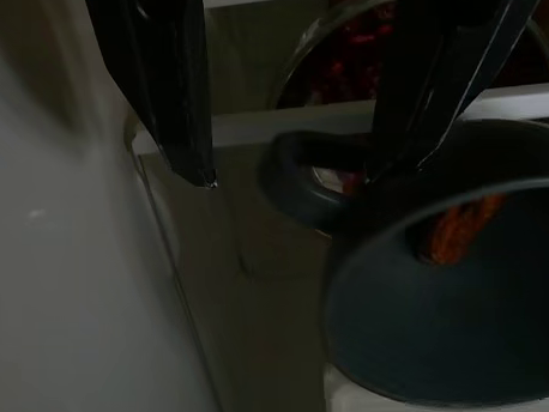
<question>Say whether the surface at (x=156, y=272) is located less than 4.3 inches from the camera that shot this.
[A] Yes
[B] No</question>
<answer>B</answer>
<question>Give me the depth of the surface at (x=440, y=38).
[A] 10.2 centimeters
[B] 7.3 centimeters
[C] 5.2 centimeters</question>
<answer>B</answer>
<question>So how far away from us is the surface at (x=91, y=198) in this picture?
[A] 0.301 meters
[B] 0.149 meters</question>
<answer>B</answer>
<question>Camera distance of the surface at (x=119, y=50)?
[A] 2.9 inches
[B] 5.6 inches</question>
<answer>A</answer>
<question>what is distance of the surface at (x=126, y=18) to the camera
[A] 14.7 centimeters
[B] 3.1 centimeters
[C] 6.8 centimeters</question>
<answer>C</answer>
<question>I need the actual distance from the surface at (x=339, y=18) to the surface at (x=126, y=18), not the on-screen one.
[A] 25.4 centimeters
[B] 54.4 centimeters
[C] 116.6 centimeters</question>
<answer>A</answer>
